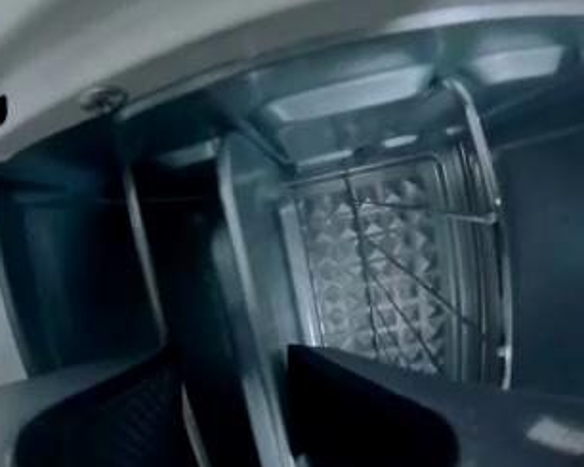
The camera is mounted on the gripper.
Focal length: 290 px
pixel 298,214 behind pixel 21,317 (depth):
214 millimeters
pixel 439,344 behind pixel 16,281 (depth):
226 millimeters
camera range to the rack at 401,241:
275 millimeters
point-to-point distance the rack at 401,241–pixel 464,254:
63 millimeters
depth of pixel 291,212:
266 millimeters
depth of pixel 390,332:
287 millimeters
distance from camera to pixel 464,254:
266 millimeters
